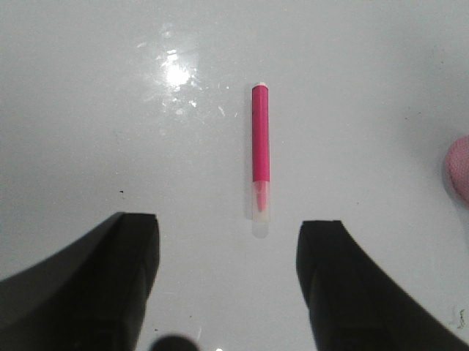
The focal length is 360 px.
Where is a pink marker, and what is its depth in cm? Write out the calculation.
Position in the image: (261, 161)
Opposite edges: (260, 82), (260, 221)
Apparent size = 221 - 82 = 139 px
Physical size ≈ 12.8 cm
Distance from the camera = focal length × physical size / apparent size = 360 × 12.8 / 139 = 33.2 cm
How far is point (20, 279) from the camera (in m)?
0.075
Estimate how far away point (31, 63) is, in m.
0.332
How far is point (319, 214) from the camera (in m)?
0.325
